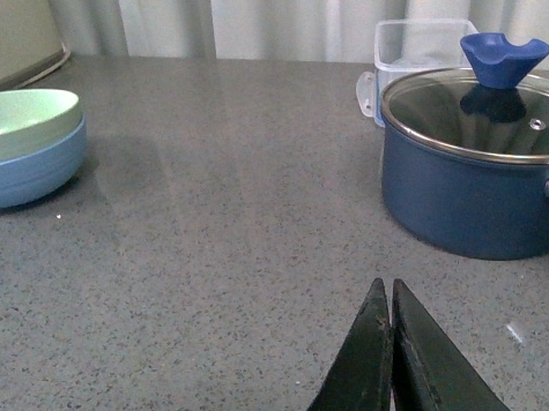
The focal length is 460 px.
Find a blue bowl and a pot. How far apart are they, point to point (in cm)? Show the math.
Blue bowl: at (17, 181), depth ≈ 35.2 cm
Pot: at (490, 158), depth ≈ 28.2 cm
Gap across the image ≈ 34.1 cm
Depth gap = 35.2 - 28.2 = 7.0 cm
Distance = √(gap across the image² + depth gap²) = √(34.1² + 7.0²) = 34.8 cm
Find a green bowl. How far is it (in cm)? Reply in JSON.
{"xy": [20, 131], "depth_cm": 33.9}
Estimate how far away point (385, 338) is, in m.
0.079
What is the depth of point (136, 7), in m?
0.711
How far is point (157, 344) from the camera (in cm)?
26.8
